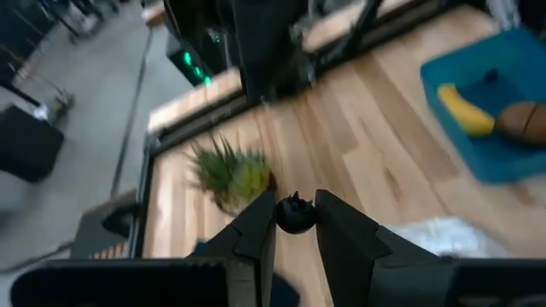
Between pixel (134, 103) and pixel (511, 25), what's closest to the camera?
pixel (511, 25)
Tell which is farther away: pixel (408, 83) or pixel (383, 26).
pixel (383, 26)
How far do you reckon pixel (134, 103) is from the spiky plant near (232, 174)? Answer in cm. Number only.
303.8
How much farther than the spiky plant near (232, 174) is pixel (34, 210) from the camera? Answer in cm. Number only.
225.3
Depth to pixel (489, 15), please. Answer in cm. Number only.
49.4
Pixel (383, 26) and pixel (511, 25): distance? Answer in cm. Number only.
21.5
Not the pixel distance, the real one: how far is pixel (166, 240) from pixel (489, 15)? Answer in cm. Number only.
72.8
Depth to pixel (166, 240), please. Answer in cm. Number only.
53.4
